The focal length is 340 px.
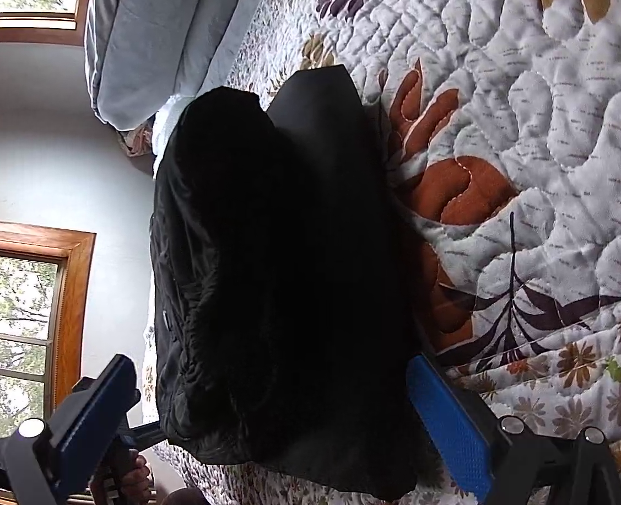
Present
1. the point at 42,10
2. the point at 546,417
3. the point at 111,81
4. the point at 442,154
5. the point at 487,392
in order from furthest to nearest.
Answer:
the point at 42,10 > the point at 111,81 > the point at 442,154 > the point at 487,392 > the point at 546,417

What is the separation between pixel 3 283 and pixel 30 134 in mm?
1013

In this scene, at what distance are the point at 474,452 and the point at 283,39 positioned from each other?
15.52 inches

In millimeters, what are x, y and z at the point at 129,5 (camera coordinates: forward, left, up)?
(631, 452, 665)

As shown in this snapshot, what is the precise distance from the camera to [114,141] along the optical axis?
1.923m

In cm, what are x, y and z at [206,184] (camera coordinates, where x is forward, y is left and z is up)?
(13.3, 4.2, 2.8)

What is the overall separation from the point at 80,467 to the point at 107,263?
192.0 centimetres

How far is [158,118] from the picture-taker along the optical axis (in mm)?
1199

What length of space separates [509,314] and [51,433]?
0.135 metres

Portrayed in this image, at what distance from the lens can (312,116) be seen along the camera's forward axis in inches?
6.27

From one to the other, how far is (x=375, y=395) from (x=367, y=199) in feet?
0.254

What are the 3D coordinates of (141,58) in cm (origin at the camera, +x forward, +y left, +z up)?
(75.5, 45.2, 55.1)

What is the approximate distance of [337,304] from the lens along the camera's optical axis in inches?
5.37

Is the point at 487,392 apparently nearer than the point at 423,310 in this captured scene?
Yes

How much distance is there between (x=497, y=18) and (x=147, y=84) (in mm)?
1003

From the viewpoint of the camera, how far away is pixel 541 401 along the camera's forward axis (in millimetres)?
79

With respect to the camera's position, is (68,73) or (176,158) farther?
(68,73)

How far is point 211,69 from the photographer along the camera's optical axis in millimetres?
818

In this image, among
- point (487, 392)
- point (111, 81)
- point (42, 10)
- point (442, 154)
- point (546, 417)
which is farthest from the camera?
point (42, 10)

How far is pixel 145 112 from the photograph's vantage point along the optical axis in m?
0.931

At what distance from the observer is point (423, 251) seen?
0.437 ft

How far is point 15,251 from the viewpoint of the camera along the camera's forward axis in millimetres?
1413

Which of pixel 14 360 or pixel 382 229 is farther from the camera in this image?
pixel 14 360
